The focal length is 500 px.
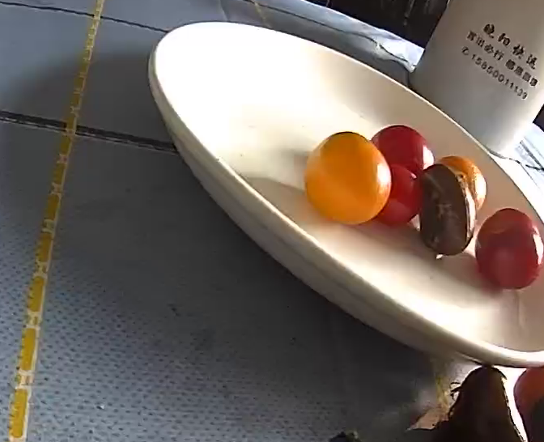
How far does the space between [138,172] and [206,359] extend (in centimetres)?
9.2

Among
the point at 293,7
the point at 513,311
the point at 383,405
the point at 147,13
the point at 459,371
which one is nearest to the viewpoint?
the point at 383,405

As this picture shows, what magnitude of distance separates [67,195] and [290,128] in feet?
0.460

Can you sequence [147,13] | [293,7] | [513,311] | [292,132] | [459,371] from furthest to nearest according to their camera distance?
[293,7] → [147,13] → [292,132] → [513,311] → [459,371]

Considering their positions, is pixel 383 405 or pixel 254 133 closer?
pixel 383 405

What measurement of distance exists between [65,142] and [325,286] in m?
0.126

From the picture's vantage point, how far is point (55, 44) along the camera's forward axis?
0.271 meters

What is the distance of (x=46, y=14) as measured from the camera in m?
0.306

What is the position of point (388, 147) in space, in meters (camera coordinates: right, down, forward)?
(0.061, -0.038, 0.253)

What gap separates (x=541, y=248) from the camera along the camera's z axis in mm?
241

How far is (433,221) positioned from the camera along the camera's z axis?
9.08 inches

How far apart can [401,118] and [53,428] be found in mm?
312

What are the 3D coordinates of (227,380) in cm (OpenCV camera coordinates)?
(-1.3, 4.9, 14.8)

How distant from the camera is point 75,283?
0.150 meters

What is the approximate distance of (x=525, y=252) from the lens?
23.4 centimetres

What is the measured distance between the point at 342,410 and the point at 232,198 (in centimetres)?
7.9

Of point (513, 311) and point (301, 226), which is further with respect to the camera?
point (513, 311)

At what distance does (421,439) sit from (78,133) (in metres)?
0.190

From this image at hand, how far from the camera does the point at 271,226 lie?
6.04 inches

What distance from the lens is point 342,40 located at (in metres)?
0.526

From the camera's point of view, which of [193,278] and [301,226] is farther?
[301,226]

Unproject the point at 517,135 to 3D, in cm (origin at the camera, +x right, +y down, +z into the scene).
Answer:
(26.9, -9.8, 48.6)

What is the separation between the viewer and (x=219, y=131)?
238 millimetres
